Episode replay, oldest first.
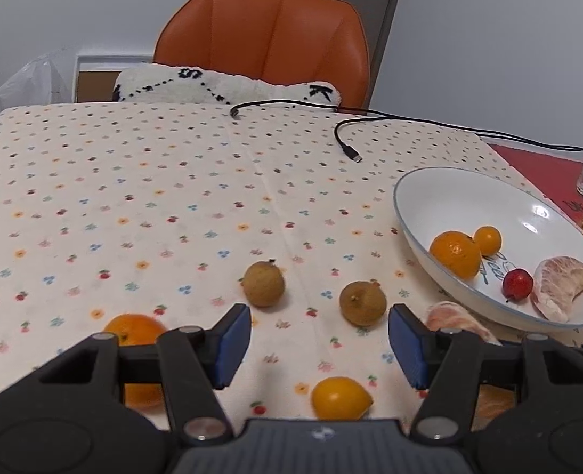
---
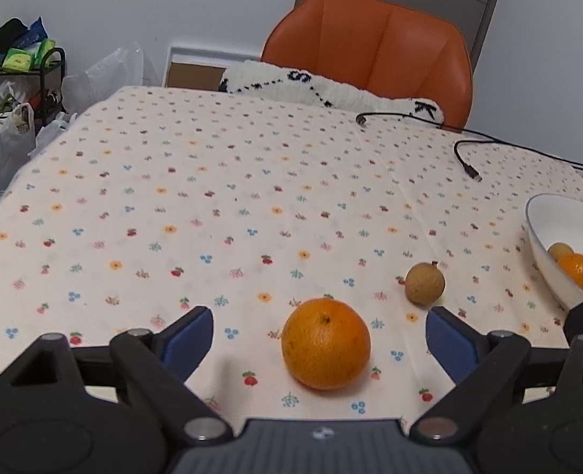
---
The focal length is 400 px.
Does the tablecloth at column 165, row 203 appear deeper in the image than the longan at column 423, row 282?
yes
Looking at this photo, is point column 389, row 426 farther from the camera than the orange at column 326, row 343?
no
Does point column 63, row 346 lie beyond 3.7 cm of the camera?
yes
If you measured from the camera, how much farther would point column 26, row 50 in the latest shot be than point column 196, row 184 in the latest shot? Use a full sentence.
Depth-wise, point column 26, row 50 in the latest shot exceeds point column 196, row 184 in the latest shot by 95.6 cm.
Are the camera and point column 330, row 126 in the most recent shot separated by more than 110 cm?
no
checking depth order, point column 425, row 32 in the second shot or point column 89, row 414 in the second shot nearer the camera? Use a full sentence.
From the camera's viewpoint, the closer of point column 425, row 32 in the second shot and point column 89, row 414 in the second shot is point column 89, row 414 in the second shot.
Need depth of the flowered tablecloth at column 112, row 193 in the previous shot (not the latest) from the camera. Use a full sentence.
The range from the camera to the flowered tablecloth at column 112, row 193 in the previous shot (not the latest) is 29.2 cm.
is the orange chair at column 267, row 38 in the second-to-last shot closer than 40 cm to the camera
no
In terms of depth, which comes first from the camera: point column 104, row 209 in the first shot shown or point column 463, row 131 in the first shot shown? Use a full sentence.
Of point column 104, row 209 in the first shot shown and point column 463, row 131 in the first shot shown, the shallower in depth is point column 104, row 209 in the first shot shown.
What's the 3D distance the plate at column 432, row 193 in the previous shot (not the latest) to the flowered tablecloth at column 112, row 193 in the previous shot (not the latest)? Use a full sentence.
The segment joining the plate at column 432, row 193 in the previous shot (not the latest) and the flowered tablecloth at column 112, row 193 in the previous shot (not the latest) has a length of 27.0 cm.
